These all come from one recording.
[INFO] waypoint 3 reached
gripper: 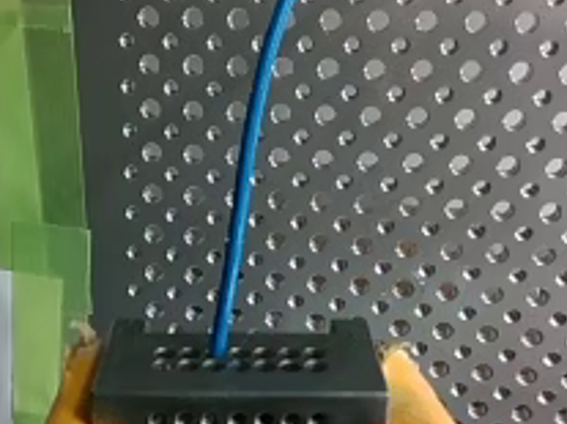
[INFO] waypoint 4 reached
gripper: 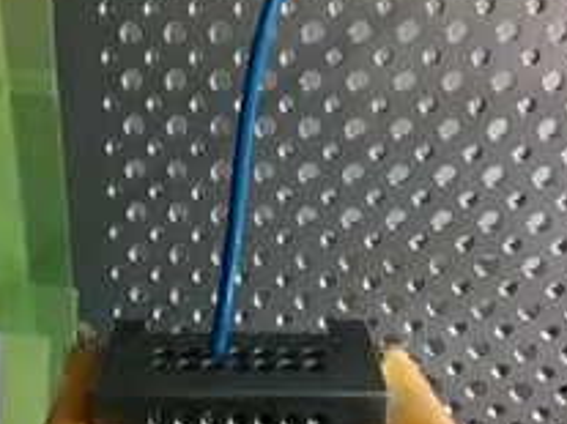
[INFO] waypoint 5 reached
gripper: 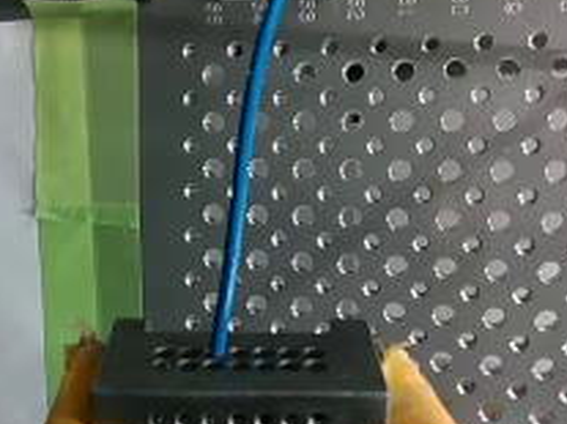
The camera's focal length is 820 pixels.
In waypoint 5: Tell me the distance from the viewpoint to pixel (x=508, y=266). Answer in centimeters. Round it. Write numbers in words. thirty-four centimetres
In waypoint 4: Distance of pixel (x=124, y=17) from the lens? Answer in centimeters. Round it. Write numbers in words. thirty-six centimetres
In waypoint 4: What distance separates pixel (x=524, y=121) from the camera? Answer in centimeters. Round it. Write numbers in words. thirty-six centimetres
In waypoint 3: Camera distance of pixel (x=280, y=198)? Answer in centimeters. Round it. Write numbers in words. thirty-nine centimetres
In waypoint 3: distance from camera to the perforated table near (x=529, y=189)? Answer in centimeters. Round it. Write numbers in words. thirty-eight centimetres
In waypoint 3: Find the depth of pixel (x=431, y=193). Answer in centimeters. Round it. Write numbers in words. thirty-eight centimetres
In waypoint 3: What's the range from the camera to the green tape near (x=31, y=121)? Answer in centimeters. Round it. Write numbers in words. thirty-eight centimetres
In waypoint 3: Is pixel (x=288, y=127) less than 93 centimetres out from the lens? yep
